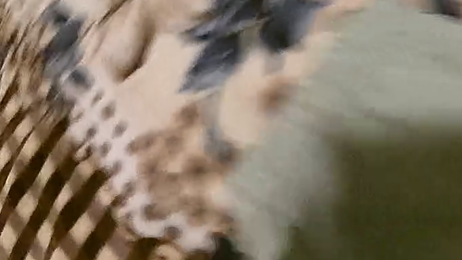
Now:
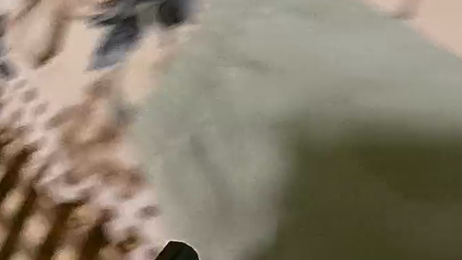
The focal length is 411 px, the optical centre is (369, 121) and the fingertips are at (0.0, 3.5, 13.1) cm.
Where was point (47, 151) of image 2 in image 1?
[125, 177]
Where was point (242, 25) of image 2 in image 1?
[380, 74]
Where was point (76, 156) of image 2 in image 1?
[160, 187]
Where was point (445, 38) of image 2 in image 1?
out of view
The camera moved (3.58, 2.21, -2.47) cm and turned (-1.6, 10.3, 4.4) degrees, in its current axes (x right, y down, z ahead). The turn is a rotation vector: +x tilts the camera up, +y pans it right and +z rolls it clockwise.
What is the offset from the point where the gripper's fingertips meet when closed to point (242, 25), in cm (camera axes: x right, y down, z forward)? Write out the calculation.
Match in image 1: (380, 74)
Lens distortion: too large to triangulate
Depth by eye ≈ 26.3 cm
Right of the camera ≈ -8.6 cm
Down from the camera ≈ -6.5 cm
From the fingertips = (right, down, depth) − fingertips = (-8.6, -6.5, 26.3) − (0.0, 3.5, 13.1) = (-8.6, -10.0, 13.2) cm
Between the fingers? no
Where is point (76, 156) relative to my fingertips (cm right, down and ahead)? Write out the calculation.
Match in image 1: (160, 187)
Lens distortion: large, but it has little effect on this depth
Without the rotation = (160, 187) rotated by (1.6, -10.3, -4.4) degrees = (64, 203)
Disparity in y = 203 − 156 = 47 px
Pixels from centre = 203 − 121 = 82 px
Depth = (focal length × move down − pixels from centre × move ahead) / disparity = (411 × 2.21 − 82 × (-2.47)) / 47 = (908.31 − (-202.54)) / 47 = 1110.85 / 47 = 23.6 cm
Right of the camera ≈ -20.8 cm
Down from the camera ≈ 2.5 cm
From the fingertips = (right, down, depth) − fingertips = (-20.8, 2.5, 23.6) − (0.0, 3.5, 13.1) = (-20.8, -1.0, 10.5) cm
Between the fingers? no
